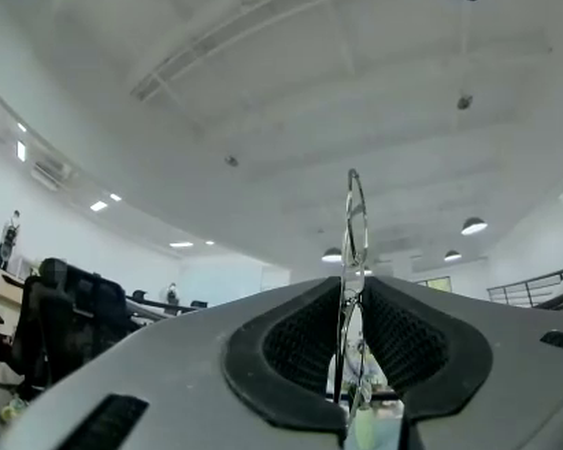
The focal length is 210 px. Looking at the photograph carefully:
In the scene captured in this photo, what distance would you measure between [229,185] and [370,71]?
2.976 metres

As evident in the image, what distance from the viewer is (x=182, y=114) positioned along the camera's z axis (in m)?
2.747

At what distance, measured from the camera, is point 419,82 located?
5.405ft

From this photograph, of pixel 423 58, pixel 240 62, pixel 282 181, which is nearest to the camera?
pixel 423 58

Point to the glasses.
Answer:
[354, 240]

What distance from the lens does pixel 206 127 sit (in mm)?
2981

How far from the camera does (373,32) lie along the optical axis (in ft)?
4.265

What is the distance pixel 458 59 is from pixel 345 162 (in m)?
2.257

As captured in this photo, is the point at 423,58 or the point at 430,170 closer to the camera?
the point at 423,58

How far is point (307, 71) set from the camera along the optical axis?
189.5 centimetres

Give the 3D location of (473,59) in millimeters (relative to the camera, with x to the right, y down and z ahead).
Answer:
(2044, -1797, 1124)

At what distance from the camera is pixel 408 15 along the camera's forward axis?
102.6cm

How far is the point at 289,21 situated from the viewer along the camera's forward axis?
55.42 inches

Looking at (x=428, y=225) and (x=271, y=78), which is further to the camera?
(x=428, y=225)

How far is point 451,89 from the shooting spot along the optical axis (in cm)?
157.0

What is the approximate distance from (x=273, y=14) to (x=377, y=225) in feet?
15.461

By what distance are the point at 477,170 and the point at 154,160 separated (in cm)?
557.5

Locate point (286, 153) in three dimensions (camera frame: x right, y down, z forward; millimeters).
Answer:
(54, -1129, 3212)
